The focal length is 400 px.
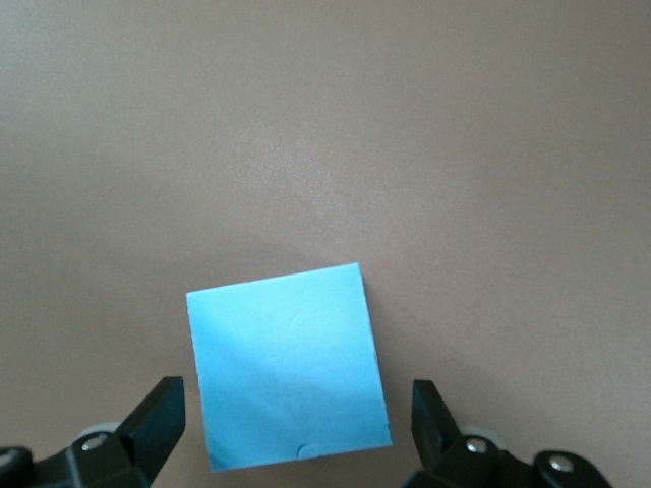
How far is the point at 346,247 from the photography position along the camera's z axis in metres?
0.19

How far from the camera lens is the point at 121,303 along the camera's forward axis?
197mm

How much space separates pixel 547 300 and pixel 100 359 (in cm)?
21.9

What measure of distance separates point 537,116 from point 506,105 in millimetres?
16

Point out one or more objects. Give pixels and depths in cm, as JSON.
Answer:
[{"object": "block", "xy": [287, 364], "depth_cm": 12.8}]

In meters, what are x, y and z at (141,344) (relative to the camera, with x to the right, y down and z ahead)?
(-0.092, 0.049, 0.194)

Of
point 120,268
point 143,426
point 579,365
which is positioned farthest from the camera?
point 120,268

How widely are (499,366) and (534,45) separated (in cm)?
16.2

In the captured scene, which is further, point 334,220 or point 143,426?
point 334,220

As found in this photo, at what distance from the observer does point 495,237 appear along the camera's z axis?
189 mm

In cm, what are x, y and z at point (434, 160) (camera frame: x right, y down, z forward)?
(5.3, -4.3, 19.5)

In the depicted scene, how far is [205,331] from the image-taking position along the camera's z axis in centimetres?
13.1

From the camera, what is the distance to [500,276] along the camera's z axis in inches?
7.34

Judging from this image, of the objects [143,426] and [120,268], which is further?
[120,268]

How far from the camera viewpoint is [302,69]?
8.12 inches

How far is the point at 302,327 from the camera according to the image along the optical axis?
0.13m

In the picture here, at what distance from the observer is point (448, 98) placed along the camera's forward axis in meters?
0.20

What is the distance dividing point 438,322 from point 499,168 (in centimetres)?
8.2
